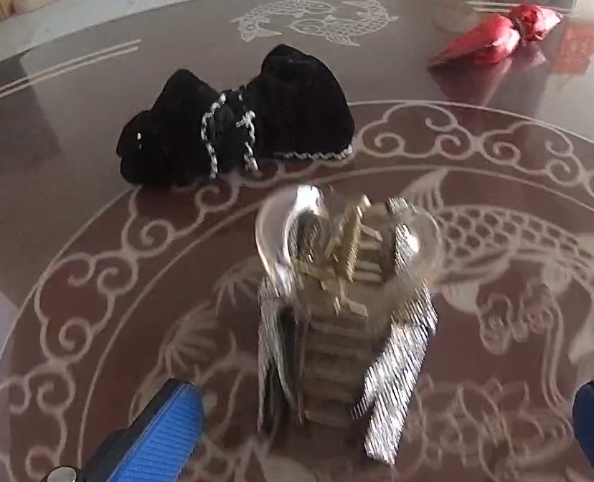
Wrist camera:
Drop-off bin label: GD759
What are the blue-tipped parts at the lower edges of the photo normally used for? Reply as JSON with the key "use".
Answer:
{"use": "gripping and picking up objects"}
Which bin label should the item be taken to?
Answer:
Bin GD759
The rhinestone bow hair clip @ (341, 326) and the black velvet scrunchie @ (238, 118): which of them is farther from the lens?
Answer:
the black velvet scrunchie
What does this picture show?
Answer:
It shows a dark brown tabletop decorated with fish and scrolls, holding a gold and silver clip, a black velvety item with silvery trim and a red foil-like object, with blue gripper tips at the bottom edges.
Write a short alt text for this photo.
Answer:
A metallic clip with silvery ribbon, a black velvety bow-shaped item and a shiny red object lie on a dark patterned table.
